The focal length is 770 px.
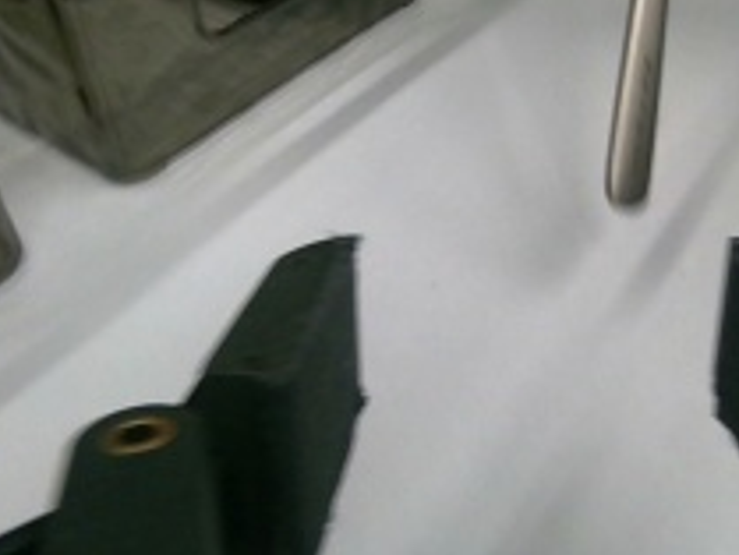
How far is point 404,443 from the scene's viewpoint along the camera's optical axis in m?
0.175

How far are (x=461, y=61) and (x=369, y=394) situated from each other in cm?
14.6

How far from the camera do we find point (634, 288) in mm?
204

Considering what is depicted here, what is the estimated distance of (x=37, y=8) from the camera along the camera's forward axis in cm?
19.5

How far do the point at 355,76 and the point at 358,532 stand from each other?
16.3 centimetres

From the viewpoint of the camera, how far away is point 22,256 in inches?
8.44

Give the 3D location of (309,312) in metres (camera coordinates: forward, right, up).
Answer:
(0.084, -0.006, -0.004)

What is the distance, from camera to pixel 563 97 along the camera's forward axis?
264 millimetres

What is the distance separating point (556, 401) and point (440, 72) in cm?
13.9

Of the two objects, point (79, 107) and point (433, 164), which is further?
point (433, 164)

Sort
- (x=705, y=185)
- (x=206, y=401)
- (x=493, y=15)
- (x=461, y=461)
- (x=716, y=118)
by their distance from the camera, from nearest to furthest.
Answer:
(x=206, y=401) → (x=461, y=461) → (x=705, y=185) → (x=716, y=118) → (x=493, y=15)

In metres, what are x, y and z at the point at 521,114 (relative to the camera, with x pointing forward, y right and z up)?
(0.256, 0.052, 0.056)

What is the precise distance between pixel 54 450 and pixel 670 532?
0.133m

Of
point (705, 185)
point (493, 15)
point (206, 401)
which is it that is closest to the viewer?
point (206, 401)

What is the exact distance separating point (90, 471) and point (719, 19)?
314mm

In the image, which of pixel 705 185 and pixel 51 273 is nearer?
pixel 51 273

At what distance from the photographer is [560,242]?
0.710 feet

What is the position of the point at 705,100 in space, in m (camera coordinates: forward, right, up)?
(0.262, 0.121, 0.064)

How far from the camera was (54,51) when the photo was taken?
20.3cm

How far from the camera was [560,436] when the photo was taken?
175 millimetres

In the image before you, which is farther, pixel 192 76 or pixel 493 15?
pixel 493 15

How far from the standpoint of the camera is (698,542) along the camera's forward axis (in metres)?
0.157

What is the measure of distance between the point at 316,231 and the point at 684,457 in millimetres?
114
